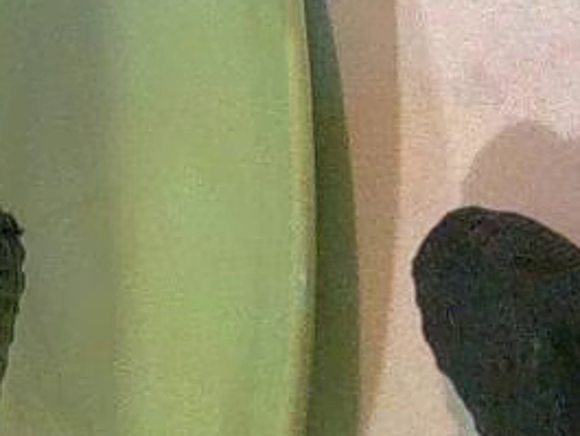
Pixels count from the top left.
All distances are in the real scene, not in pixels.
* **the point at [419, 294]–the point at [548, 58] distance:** 32mm.
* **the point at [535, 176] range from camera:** 111mm.
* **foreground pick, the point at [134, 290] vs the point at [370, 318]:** The point at [370, 318].
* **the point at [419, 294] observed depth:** 112mm.
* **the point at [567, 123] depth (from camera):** 107mm.
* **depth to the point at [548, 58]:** 109mm.
